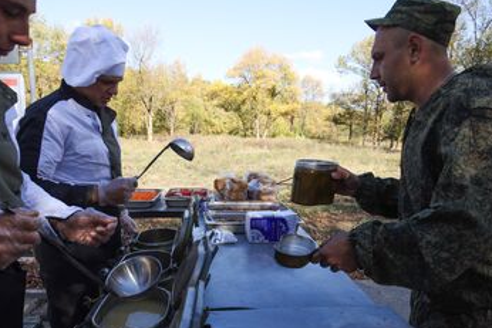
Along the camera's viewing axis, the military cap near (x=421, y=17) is 1.4 meters out.
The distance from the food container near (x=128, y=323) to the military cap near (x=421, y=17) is 1.2 meters.
